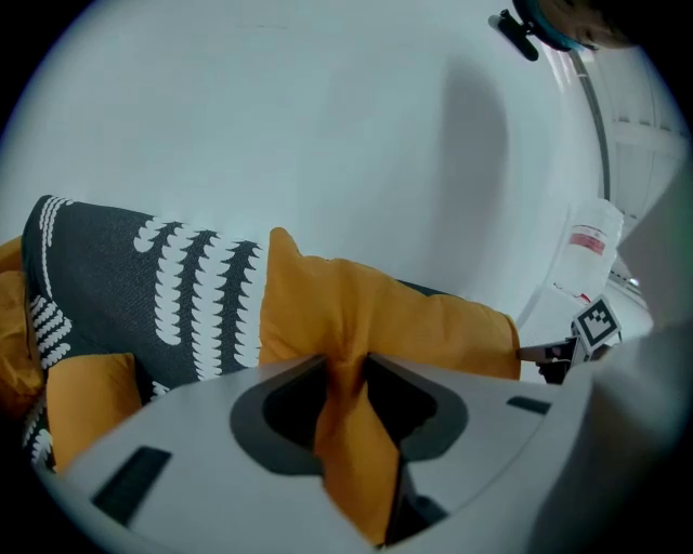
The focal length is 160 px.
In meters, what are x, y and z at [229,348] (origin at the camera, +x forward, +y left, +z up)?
(0.179, 0.155, -0.093)

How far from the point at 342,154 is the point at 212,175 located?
0.18 metres

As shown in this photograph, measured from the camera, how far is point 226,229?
0.19m

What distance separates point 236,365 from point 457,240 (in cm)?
42.7

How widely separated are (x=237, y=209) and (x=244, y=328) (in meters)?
0.16

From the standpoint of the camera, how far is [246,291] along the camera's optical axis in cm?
18.2

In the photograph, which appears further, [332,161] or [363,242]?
[363,242]

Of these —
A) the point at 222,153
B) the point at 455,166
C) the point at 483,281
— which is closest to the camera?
the point at 222,153

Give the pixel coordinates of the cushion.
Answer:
(368,315)

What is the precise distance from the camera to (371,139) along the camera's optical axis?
183mm

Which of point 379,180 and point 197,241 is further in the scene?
point 379,180

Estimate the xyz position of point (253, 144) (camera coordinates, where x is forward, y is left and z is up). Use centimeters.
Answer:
(15.8, 11.9, 17.5)

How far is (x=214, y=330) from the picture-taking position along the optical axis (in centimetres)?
17.1

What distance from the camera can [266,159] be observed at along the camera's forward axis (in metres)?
0.17

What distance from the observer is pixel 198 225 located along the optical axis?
178mm

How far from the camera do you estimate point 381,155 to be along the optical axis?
0.20 m

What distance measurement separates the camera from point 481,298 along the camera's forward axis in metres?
0.36

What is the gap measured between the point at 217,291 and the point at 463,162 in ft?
1.43
